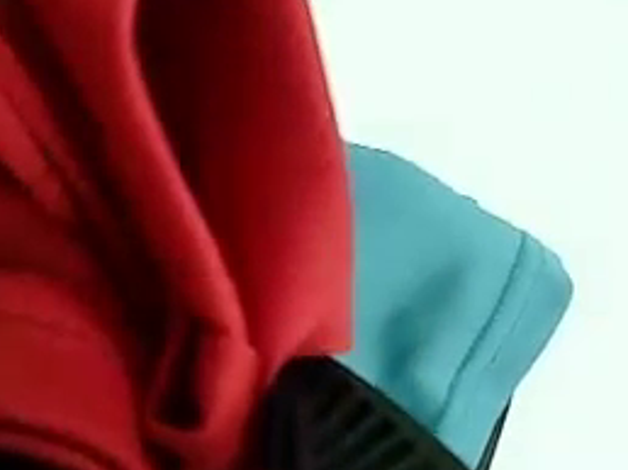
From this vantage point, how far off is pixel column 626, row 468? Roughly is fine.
0.45 m
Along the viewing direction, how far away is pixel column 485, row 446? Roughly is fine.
0.33 m
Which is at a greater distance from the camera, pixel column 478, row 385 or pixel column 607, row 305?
pixel column 607, row 305
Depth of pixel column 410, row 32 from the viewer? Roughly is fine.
0.44 m
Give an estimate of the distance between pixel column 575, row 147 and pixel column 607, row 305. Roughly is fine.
0.07 m
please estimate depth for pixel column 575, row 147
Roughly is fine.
0.47 m
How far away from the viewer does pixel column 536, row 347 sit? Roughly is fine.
0.33 m
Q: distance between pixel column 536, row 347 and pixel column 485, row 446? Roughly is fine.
0.03 m
